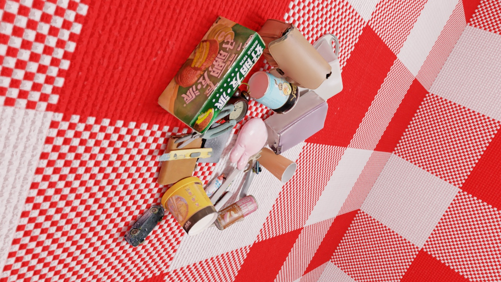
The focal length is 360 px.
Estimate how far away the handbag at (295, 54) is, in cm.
89.6
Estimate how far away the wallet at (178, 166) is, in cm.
89.9
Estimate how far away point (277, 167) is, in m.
1.16
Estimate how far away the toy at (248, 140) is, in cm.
107.1
